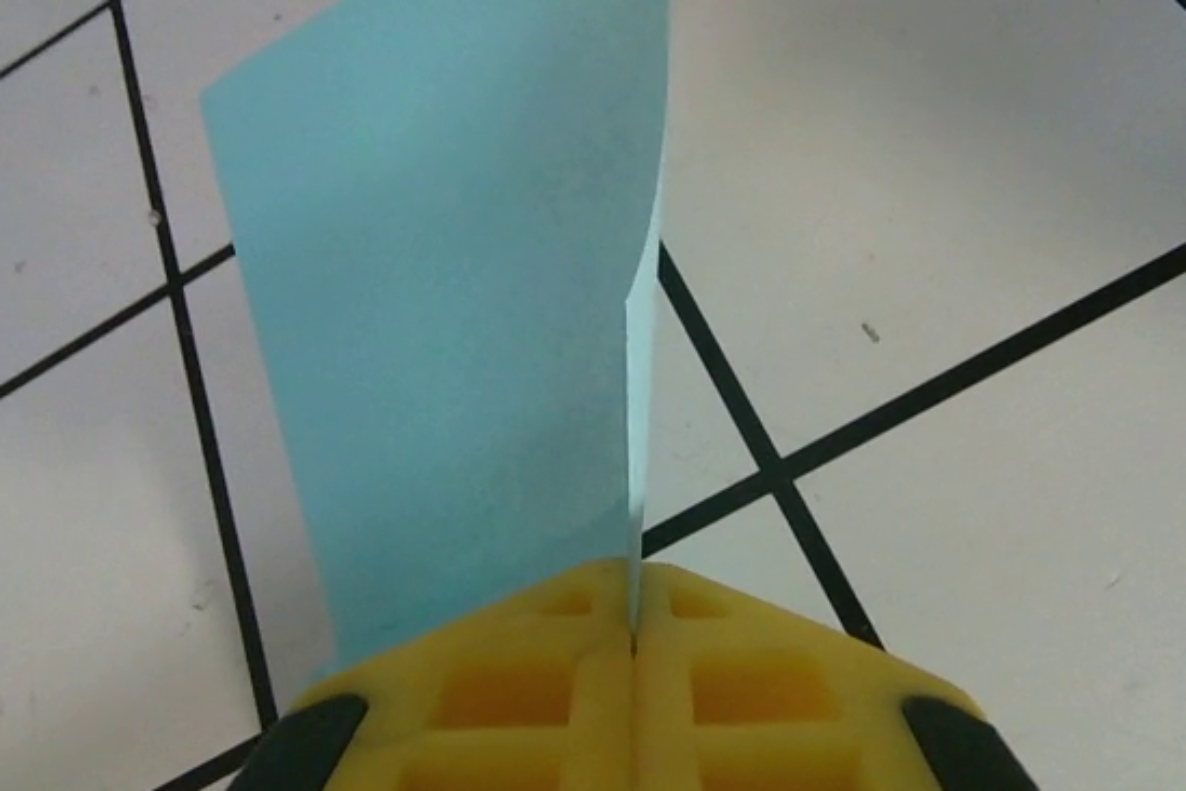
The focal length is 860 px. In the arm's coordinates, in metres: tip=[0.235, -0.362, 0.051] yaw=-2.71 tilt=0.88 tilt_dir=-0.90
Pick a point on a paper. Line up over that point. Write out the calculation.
Paper: at (454, 271)
Going straight down, the gripper lands at: (701, 617)
Error right in the picture ≈ -0.044 m
Error up in the picture ≈ 0.062 m
Picture right, in the arm's axes = (cos(yaw), sin(yaw)) = (cos(-2.71), sin(-2.71)) = (-0.908, -0.418)
Picture up, in the arm's axes = (-sin(yaw), cos(yaw)) = (0.418, -0.908)
Move = error right × picture right + error up × picture up = -0.044 × (-0.908, -0.418) + 0.062 × (0.418, -0.908) = (0.066, -0.038) m
Goal = tip + move = (0.235, -0.362) + (0.066, -0.038) = (0.301, -0.400) m
Length of the move = √(0.066² + (-0.038)²) = 0.076 m
Lined up before moving (within 0.02 m)? 0.076 ≥ 0.02, so no
